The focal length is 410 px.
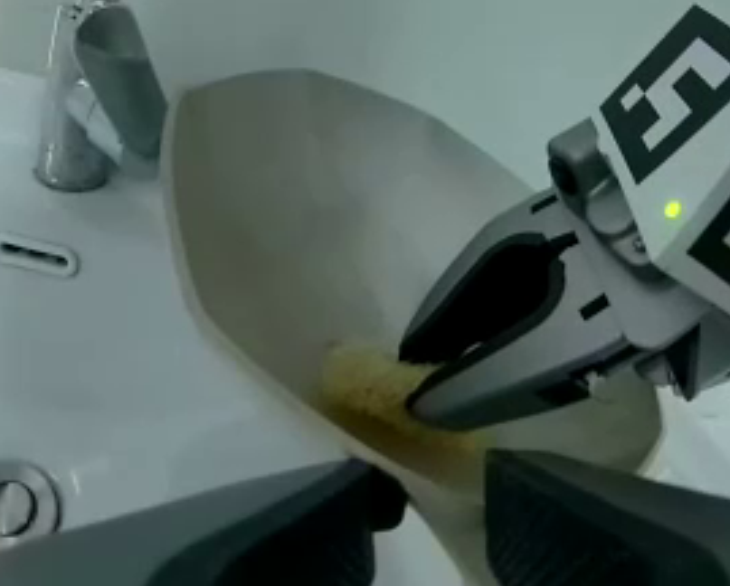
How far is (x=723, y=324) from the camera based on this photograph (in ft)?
0.32

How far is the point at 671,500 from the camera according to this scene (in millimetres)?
59

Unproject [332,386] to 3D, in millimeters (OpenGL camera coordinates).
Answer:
(-15, -43, -190)

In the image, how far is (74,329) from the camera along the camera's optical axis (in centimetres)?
24.0

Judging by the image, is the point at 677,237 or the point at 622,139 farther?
the point at 622,139

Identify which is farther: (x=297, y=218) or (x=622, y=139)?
(x=297, y=218)

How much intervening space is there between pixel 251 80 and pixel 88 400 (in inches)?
8.78

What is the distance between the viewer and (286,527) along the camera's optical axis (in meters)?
0.07

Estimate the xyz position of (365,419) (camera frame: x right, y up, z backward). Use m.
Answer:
(-0.001, -0.059, -0.190)

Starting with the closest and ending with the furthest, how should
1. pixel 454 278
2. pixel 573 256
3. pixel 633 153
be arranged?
pixel 633 153 < pixel 573 256 < pixel 454 278

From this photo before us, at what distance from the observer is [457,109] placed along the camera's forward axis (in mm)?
458

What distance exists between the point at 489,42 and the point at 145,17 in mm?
379

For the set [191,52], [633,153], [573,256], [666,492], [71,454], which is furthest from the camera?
[191,52]

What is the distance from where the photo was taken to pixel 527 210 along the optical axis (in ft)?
0.60

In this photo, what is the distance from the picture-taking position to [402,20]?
0.39 meters

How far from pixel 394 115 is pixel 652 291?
0.838ft

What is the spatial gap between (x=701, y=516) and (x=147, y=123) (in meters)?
0.26

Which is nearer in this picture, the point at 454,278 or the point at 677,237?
the point at 677,237

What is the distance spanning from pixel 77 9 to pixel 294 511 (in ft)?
0.86

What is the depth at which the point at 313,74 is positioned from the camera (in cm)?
26.0

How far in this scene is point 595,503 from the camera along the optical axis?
0.211 feet

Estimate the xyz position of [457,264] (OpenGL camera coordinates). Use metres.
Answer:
(0.047, 0.014, -0.205)

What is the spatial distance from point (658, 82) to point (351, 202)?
237 mm
